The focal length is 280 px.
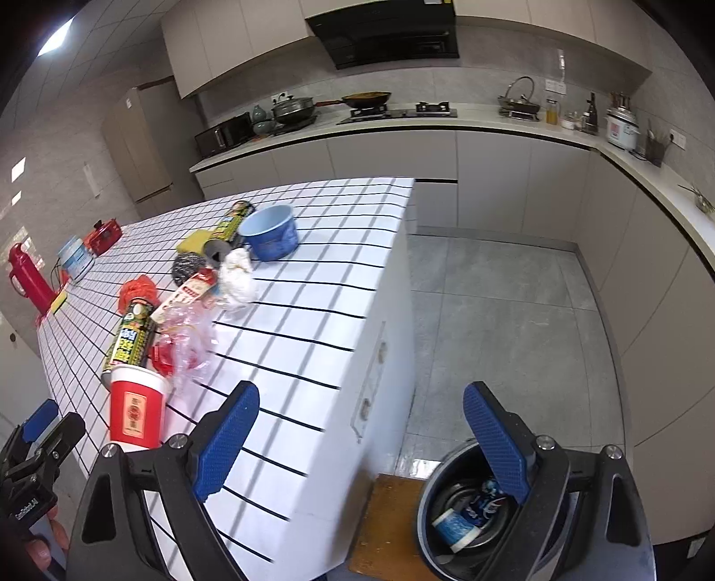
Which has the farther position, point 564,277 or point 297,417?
point 564,277

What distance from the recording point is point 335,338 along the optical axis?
25.6 centimetres

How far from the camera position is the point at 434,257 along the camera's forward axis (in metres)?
1.668

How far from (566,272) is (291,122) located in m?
2.157

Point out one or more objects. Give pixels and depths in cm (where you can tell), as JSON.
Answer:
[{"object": "wooden board", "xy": [384, 523], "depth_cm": 44.8}, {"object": "black bin", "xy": [464, 514]}]

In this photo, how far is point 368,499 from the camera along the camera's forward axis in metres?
0.493

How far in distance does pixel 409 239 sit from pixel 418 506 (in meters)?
1.733

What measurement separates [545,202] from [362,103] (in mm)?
1315

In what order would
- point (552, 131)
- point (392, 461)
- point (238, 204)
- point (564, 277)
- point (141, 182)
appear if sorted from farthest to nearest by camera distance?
1. point (141, 182)
2. point (564, 277)
3. point (552, 131)
4. point (392, 461)
5. point (238, 204)

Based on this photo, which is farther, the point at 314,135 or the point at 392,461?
the point at 314,135

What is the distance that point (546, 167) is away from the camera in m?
1.154

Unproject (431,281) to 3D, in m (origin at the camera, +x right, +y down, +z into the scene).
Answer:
(0.404, -0.144, 1.530)

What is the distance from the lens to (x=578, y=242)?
1.355 metres

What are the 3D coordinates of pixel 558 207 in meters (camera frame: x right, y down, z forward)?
(1.228, -0.620, 1.298)

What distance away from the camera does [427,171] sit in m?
1.461

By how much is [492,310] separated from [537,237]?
28.41 inches

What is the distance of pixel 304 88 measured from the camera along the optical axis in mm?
1648

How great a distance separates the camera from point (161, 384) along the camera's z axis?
0.205 metres
